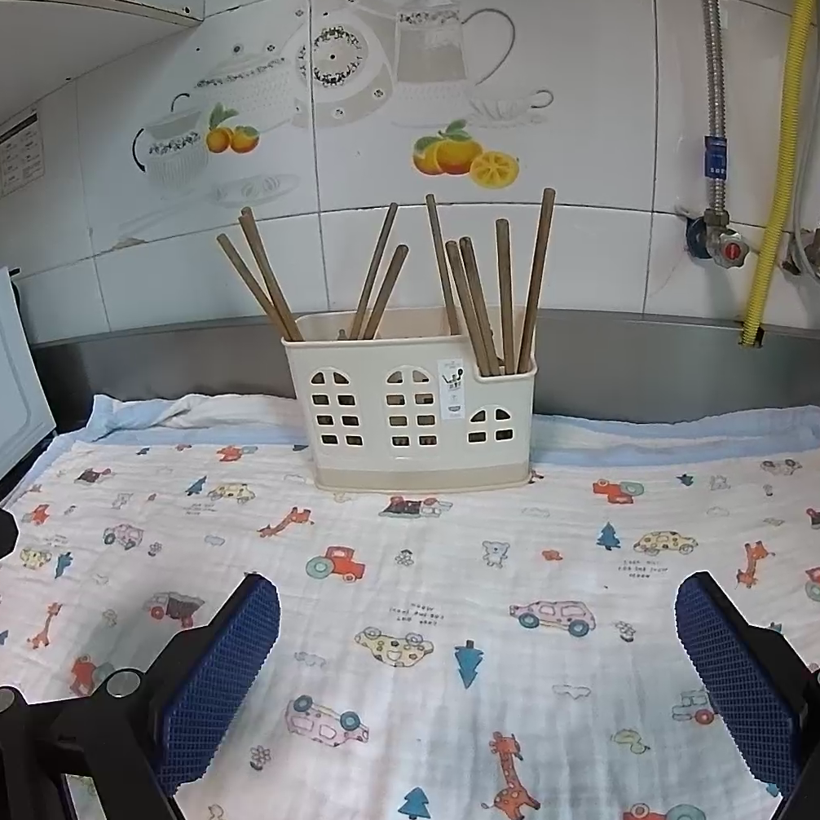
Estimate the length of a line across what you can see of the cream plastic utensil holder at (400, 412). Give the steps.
True size ≈ 18.7 cm
Edge pixels: (300, 405), (532, 396)
Apparent size = √((532 − 300)² + (405 − 396)²) = 232 px
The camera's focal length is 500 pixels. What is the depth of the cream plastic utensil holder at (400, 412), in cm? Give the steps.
Distance from the camera = focal length × true size ÷ apparent size = 500 × 18.7 ÷ 232 = 40.3 cm
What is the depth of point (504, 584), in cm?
34.0
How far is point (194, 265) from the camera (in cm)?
48.4
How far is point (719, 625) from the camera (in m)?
0.09
